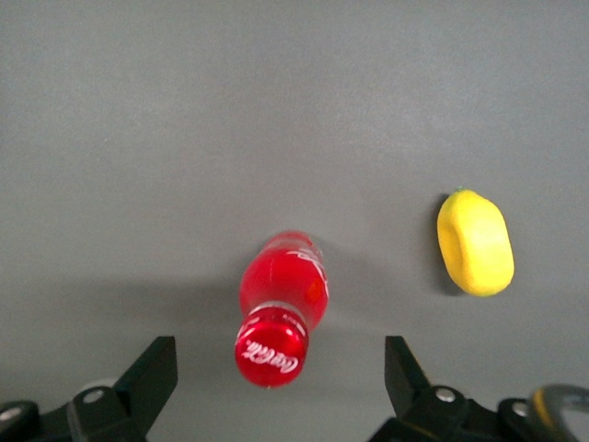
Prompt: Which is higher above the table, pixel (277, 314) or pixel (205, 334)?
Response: pixel (277, 314)

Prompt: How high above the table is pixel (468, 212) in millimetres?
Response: 35

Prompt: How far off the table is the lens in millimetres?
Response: 312

